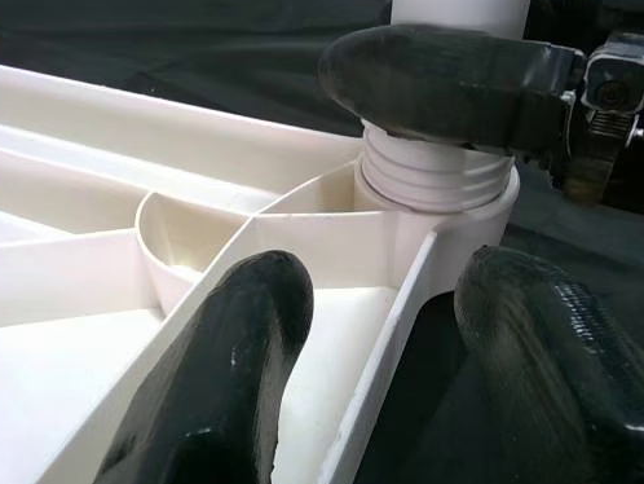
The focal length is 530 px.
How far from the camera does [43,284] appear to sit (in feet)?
0.481

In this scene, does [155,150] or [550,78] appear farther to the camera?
[155,150]

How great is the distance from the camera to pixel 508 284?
0.077 meters

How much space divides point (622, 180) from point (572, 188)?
1.0 cm

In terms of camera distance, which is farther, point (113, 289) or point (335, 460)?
point (113, 289)

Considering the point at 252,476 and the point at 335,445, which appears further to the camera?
the point at 335,445

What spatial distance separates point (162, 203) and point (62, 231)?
0.147 ft

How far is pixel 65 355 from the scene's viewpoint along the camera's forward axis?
14.5 cm

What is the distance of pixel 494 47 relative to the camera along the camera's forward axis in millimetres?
101

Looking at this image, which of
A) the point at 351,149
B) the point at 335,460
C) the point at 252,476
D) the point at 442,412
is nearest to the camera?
the point at 252,476

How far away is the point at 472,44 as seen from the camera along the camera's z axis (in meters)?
0.102

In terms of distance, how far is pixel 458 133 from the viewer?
107 mm

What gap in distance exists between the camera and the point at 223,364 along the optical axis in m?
0.063

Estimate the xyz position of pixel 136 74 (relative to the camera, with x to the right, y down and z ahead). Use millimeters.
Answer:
(-91, -82, 260)

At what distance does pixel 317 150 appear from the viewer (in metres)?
0.171

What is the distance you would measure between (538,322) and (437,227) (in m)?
0.071

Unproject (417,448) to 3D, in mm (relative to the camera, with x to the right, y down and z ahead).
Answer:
(23, 50, 125)

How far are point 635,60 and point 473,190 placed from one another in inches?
1.94

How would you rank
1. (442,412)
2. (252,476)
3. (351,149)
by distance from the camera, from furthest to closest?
(351,149) > (442,412) > (252,476)

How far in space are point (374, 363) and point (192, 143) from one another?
0.115 m

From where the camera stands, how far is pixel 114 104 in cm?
18.3

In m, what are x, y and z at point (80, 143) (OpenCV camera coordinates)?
(-0.091, -0.037, 0.199)

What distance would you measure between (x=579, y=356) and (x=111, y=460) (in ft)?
0.184
